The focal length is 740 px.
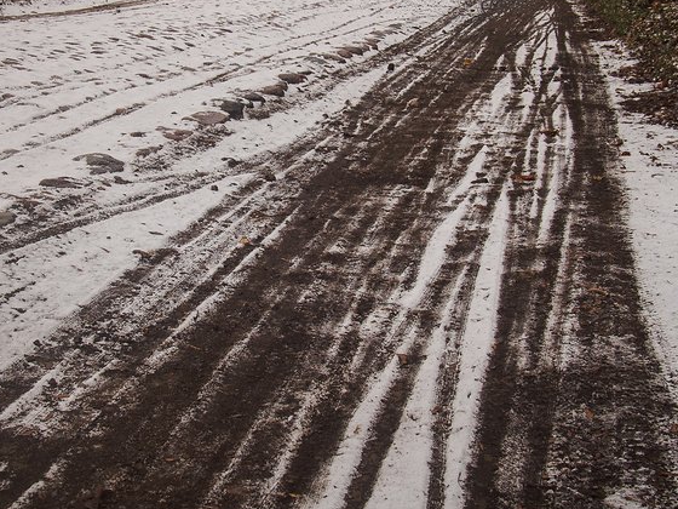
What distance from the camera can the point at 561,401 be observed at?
146 inches

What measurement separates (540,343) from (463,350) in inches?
18.0

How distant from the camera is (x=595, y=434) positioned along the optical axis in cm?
351

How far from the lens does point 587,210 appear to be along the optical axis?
19.8ft

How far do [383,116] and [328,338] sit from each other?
4.64m

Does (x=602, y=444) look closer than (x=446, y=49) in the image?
Yes

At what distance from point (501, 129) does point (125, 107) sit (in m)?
4.00

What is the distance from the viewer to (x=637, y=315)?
14.9ft

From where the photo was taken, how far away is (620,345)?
166 inches

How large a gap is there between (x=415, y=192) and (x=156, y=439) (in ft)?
11.6

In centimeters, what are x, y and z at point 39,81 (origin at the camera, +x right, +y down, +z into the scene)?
(-307, -177, 729)

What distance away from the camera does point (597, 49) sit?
1382 centimetres

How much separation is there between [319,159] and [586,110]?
13.4 ft

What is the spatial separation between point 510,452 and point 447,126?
17.3 feet

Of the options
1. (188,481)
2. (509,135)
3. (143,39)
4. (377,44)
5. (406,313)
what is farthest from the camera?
(377,44)

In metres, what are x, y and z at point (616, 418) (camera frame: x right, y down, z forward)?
(1.28, 0.76, 3.62)

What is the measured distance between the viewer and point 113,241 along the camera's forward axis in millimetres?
4727

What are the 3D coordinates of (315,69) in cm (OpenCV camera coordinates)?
(-32, -247, 975)

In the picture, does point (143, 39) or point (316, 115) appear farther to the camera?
point (143, 39)

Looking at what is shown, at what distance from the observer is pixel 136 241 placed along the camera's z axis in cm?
477

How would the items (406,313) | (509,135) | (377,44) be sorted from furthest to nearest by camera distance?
(377,44), (509,135), (406,313)

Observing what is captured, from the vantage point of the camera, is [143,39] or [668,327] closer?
[668,327]

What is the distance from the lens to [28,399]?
3.30m
